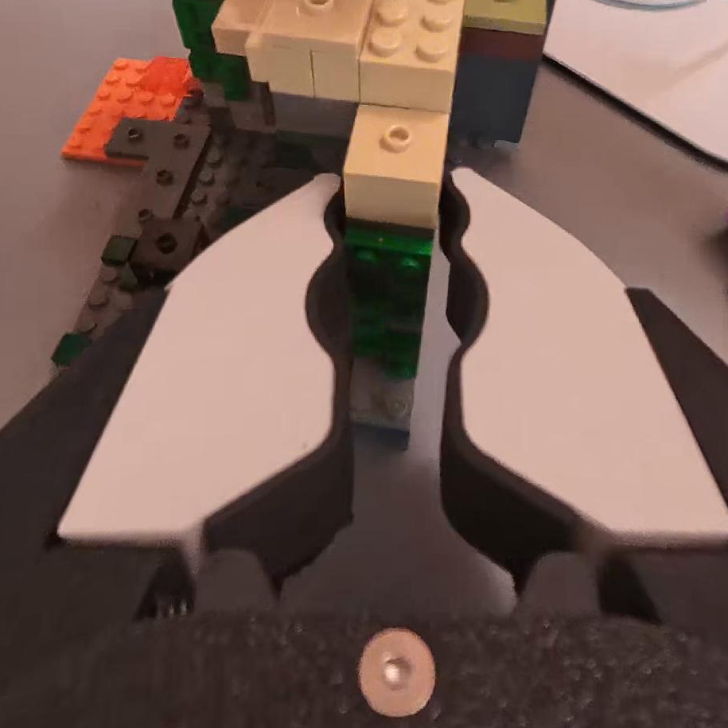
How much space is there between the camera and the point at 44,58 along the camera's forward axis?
23.3 centimetres

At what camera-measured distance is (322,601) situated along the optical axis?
0.524ft

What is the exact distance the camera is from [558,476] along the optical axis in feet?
0.23

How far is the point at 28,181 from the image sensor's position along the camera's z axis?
210 mm

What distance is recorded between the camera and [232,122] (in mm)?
206

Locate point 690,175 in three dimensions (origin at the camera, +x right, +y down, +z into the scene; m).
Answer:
(0.112, -0.066, 0.204)

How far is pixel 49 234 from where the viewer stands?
201 mm

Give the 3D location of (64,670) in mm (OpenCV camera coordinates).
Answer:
(-23, 22, 58)

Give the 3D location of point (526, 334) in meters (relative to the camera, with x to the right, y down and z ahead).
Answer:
(0.022, -0.005, 0.086)

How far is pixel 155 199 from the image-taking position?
19.7 cm

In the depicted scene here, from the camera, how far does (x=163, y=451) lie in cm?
7.6

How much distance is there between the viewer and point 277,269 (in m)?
0.10
